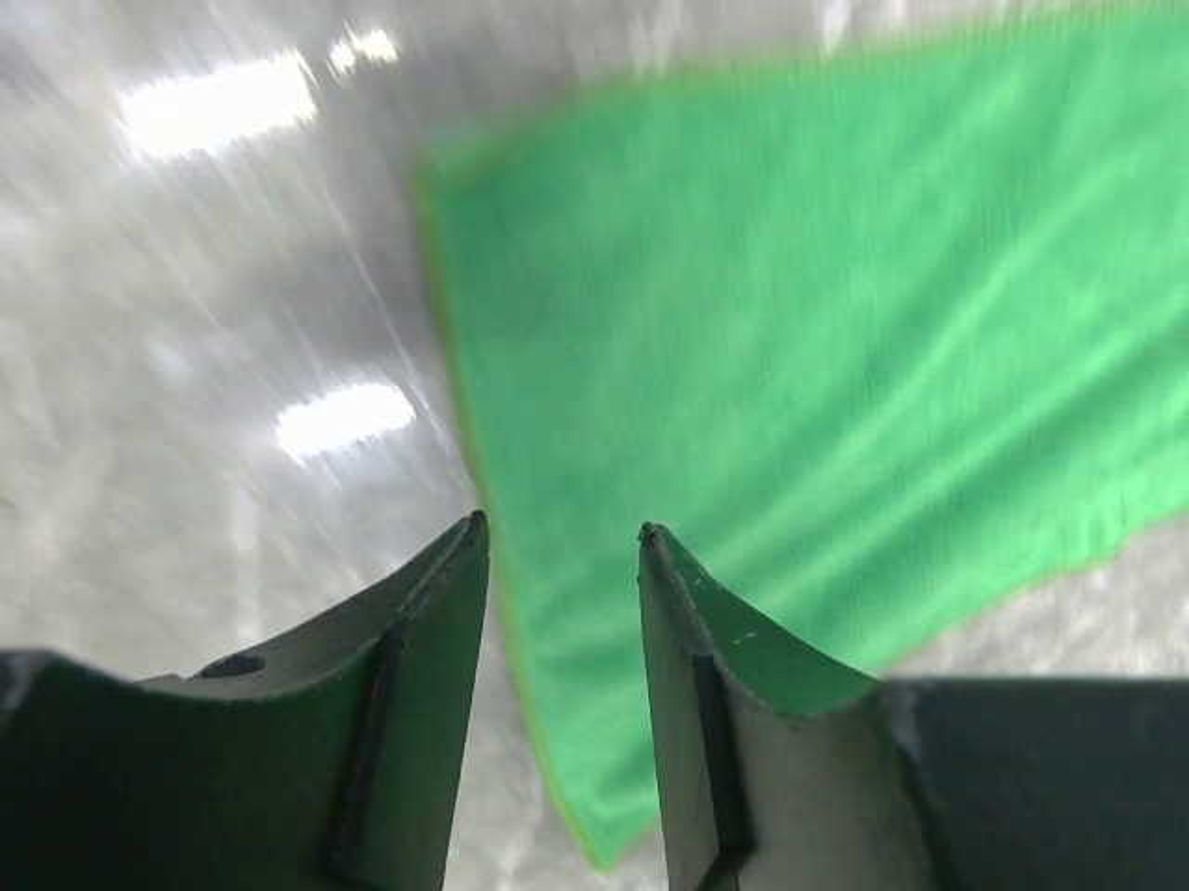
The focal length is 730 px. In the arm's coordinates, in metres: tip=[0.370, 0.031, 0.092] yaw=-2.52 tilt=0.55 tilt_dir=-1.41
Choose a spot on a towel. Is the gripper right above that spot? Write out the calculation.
Towel: pixel (799, 316)
Where the gripper would land: (504, 409)
Offset right in the picture ≈ 0.095 m
Offset up in the picture ≈ 0.025 m
Picture right, in the arm's axes = (cos(yaw), sin(yaw)) = (cos(-2.52), sin(-2.52)) = (-0.813, -0.582)
Picture up, in the arm's axes = (-sin(yaw), cos(yaw)) = (0.582, -0.813)
Move = offset right × picture right + offset up × picture up = 0.095 × (-0.813, -0.582) + 0.025 × (0.582, -0.813) = (-0.063, -0.076) m
Goal = tip + move = (0.370, 0.031) + (-0.063, -0.076) = (0.307, -0.045) m
Length of the move = √((-0.063)² + (-0.076)²) = 0.099 m
Lined up (within 0.02 m)? 0.099 ≥ 0.02, so no
